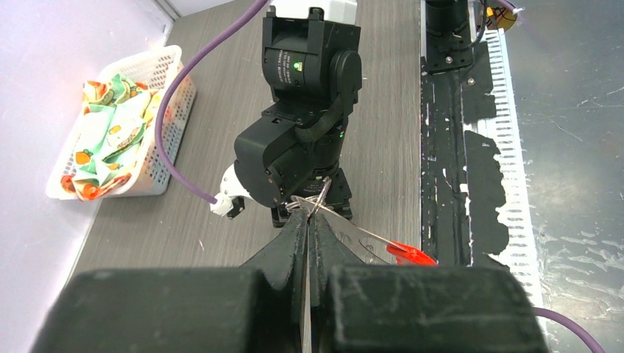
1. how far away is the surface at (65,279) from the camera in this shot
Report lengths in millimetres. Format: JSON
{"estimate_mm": 677}
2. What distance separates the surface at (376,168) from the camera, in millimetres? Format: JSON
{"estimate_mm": 497}
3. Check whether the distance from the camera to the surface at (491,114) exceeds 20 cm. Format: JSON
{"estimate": true}
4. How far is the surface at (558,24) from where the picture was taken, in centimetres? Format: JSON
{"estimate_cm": 47.4}
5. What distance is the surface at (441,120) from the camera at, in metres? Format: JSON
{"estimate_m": 0.486}
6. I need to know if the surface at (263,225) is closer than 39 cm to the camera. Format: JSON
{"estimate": false}
